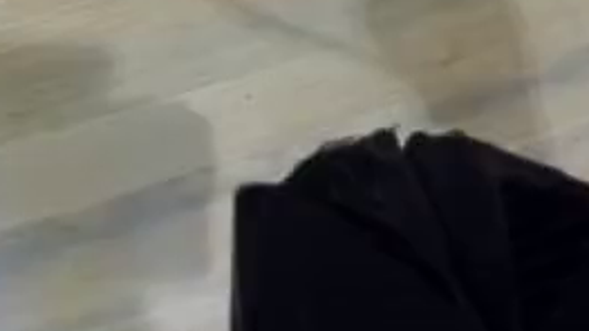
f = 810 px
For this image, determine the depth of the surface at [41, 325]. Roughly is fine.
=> The camera is 45 centimeters from the surface at [41, 325].
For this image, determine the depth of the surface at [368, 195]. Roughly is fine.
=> The camera is 17 centimeters from the surface at [368, 195].
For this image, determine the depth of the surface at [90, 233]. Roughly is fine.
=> The camera is 46 centimeters from the surface at [90, 233].
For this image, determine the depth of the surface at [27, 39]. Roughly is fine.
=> The camera is 43 centimeters from the surface at [27, 39].
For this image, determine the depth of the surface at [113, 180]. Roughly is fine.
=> The camera is 46 centimeters from the surface at [113, 180].
